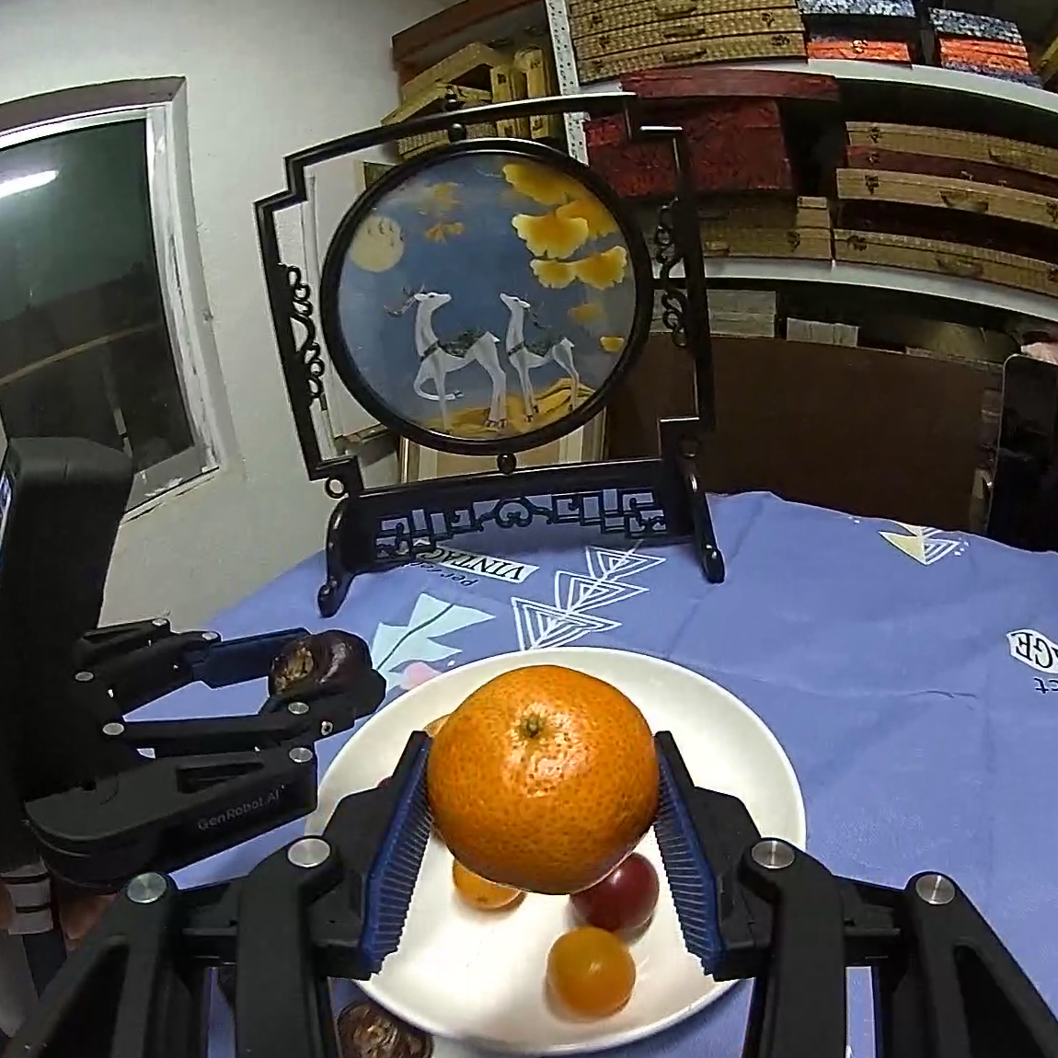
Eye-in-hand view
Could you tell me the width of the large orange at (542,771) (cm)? 4.3
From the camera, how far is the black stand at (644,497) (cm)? 55.0
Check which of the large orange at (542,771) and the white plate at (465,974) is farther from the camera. white plate
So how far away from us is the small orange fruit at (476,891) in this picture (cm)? 23.4
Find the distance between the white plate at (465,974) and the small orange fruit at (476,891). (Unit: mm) 42
